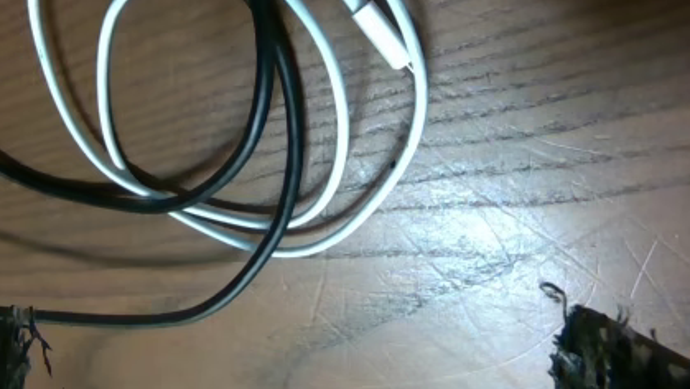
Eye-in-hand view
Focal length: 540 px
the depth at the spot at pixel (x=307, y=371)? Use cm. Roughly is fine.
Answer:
about 19 cm
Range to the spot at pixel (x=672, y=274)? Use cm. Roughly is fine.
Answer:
about 15 cm
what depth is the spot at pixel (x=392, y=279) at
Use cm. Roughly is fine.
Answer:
about 17 cm
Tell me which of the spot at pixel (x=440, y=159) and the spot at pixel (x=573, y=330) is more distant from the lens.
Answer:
the spot at pixel (x=440, y=159)
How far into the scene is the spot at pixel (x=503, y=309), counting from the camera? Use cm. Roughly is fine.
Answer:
about 16 cm
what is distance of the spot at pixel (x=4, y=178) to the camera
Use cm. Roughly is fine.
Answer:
about 18 cm
